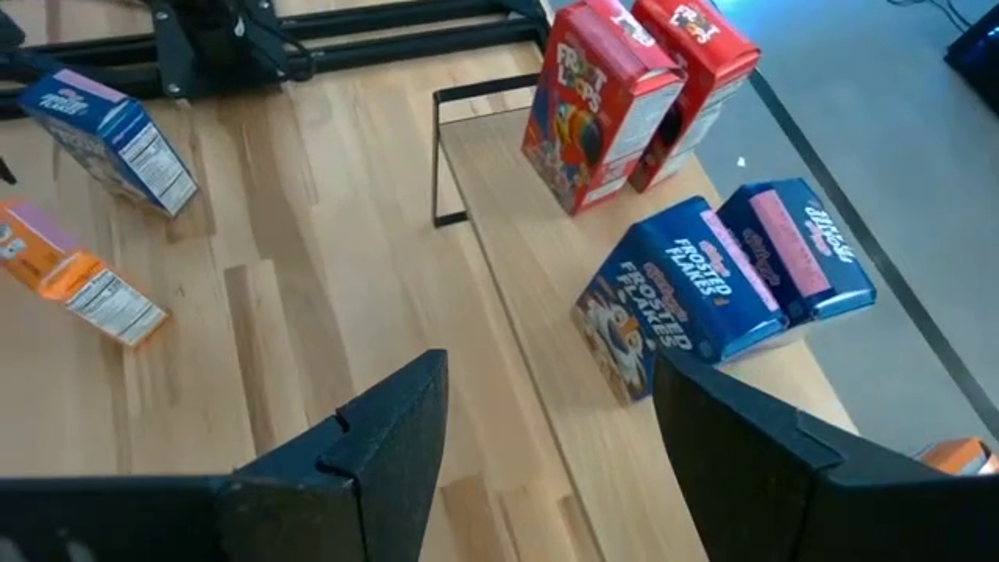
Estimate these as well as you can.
Carrying the red cardboard cereal box at 689,28 to the orange cereal box at 42,258 means a horizontal move to the left in the frame.
Horizontally, the blue cereal box at 678,295 falls on this side of the gripper in the photo: right
the on-screen vertical direction for getting the orange cereal box at 42,258 to the red cardboard cereal box at 689,28 is up
In this shot, the vertical image direction of the blue cereal box at 678,295 with respect to the red cardboard cereal box at 689,28 is down.
